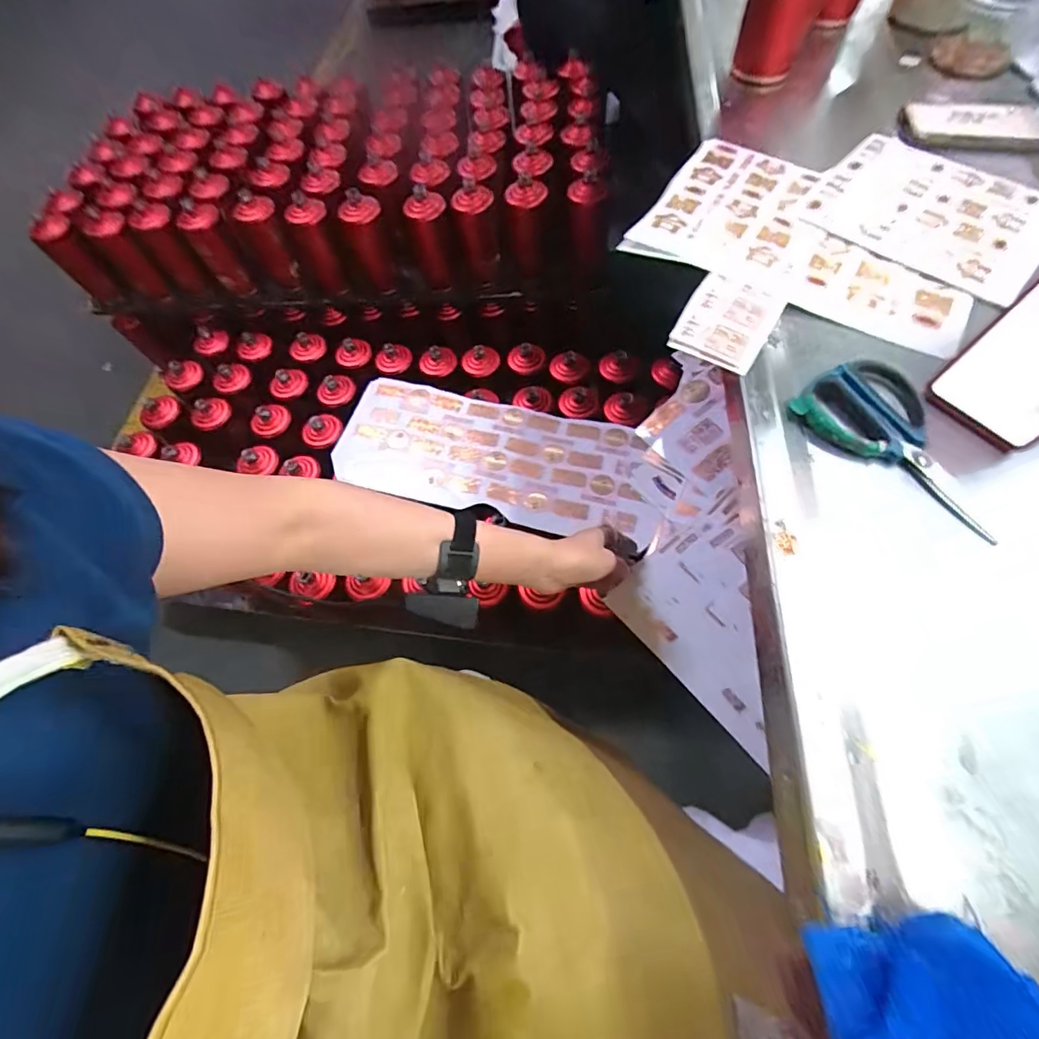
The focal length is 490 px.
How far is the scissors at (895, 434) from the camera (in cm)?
37.0
